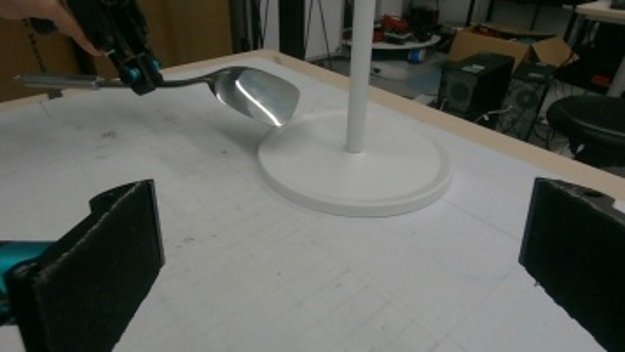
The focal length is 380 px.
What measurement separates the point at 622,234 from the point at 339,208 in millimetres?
272

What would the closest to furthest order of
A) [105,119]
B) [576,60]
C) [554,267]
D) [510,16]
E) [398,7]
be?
1. [554,267]
2. [105,119]
3. [576,60]
4. [510,16]
5. [398,7]

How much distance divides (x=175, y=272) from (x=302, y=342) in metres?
0.110

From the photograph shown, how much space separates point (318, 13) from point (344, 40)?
526 mm

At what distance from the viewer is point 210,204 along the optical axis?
0.350 meters

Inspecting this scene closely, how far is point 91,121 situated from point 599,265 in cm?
57.2

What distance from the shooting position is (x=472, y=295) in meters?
0.266

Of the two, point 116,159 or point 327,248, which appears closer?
point 327,248

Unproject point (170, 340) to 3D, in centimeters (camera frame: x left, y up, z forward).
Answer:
(8.9, -10.3, 23.2)

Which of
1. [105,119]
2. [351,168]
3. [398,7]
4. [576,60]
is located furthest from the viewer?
[398,7]

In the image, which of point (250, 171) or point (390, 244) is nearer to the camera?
point (390, 244)

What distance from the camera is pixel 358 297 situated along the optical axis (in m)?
0.263

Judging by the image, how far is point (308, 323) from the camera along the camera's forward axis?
244mm

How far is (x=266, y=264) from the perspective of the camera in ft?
0.943

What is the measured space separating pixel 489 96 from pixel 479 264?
1836 mm

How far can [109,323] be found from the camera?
0.222 ft

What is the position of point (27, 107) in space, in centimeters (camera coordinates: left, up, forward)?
(43.0, 10.4, 55.3)

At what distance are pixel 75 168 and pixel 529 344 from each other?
1.441 ft

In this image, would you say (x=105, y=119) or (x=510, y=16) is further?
(x=510, y=16)

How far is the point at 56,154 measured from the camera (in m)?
0.430

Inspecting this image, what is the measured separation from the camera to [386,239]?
312mm

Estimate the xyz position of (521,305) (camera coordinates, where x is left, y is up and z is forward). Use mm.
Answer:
(-141, -88, 259)

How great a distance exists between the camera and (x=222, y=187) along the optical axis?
14.74 inches
